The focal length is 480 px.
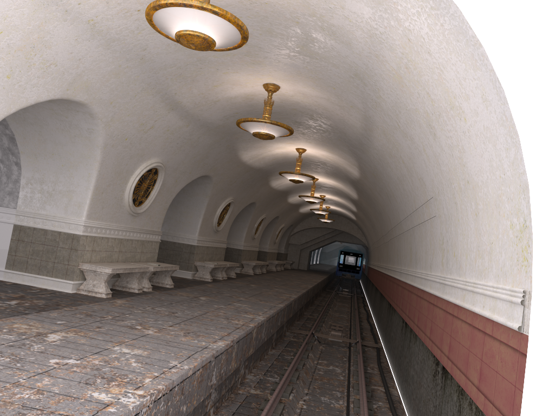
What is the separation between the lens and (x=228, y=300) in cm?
1012

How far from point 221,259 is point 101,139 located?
380 inches

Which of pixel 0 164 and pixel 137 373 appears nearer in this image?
pixel 137 373

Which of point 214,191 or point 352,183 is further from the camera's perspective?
point 352,183

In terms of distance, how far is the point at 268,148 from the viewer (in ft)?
42.6

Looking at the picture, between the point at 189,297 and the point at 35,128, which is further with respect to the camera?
the point at 189,297

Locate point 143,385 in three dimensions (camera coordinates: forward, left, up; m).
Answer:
(3.87, 1.08, -1.43)

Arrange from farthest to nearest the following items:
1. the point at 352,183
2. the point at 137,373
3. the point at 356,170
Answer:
the point at 352,183, the point at 356,170, the point at 137,373

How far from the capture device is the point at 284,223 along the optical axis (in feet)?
90.6

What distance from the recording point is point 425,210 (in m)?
6.89

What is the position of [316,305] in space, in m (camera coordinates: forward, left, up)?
(21.44, -1.75, -4.36)

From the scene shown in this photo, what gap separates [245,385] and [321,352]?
4.51 meters

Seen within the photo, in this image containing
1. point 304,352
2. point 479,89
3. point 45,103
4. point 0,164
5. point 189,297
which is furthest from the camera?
point 304,352

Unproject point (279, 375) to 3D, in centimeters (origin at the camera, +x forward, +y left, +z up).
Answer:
(876, -3, -305)

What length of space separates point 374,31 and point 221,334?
419 cm

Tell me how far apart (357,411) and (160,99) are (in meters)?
5.85

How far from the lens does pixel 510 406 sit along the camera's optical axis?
3006 mm

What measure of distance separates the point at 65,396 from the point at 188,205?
1077cm

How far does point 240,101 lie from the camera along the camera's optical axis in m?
9.15

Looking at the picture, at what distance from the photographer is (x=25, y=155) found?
26.9ft

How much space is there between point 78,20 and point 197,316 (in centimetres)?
448

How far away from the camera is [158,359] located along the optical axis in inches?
185

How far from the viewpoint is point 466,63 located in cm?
345
